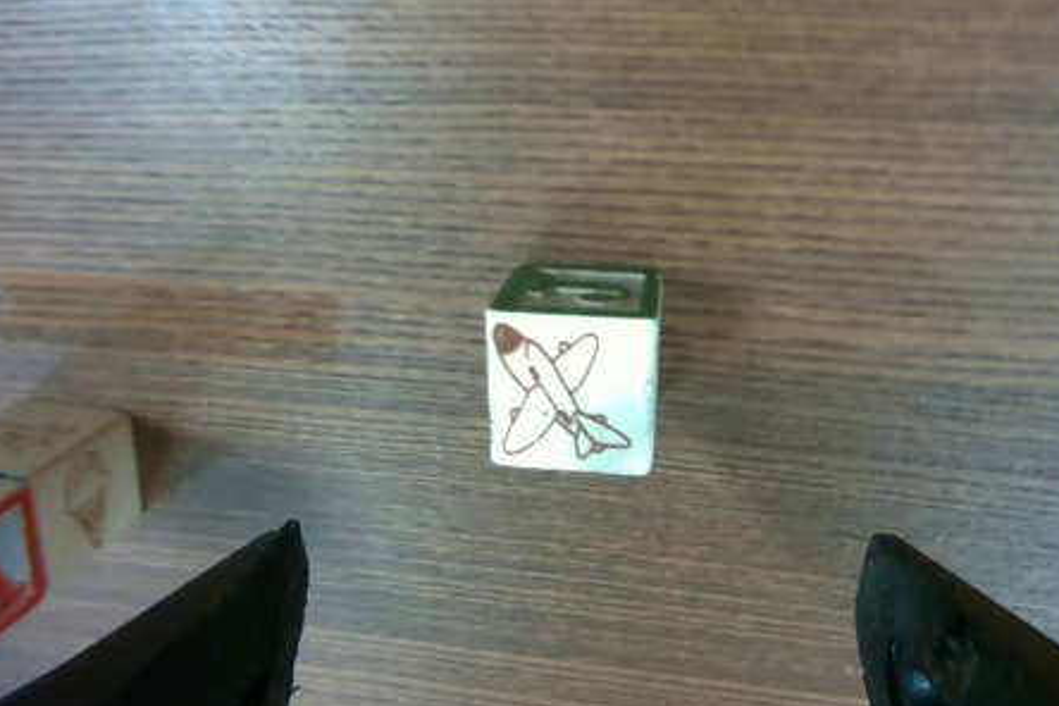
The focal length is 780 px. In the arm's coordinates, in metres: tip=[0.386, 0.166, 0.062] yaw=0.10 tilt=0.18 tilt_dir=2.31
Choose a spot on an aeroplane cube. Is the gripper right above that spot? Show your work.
Aeroplane cube: at (576, 313)
Spot straight below the gripper: (607, 421)
Error right in the picture ≈ -0.006 m
Error up in the picture ≈ 0.019 m
Picture right, in the arm's axes = (cos(yaw), sin(yaw)) = (cos(0.10), sin(0.10)) = (0.995, 0.100)
Picture up, in the arm's axes = (-sin(yaw), cos(yaw)) = (-0.100, 0.995)
Move = error right · picture right + error up · picture up = -0.006 · (0.995, 0.100) + 0.019 · (-0.100, 0.995) = (-0.008, 0.018) m
New position = tip + move = (0.386, 0.166) + (-0.008, 0.018) = (0.378, 0.184) m
Length of the move = √((-0.008)² + 0.018²) = 0.01970 m
Lined up (within 0.02 m)? 0.01970 < 0.02, so yes
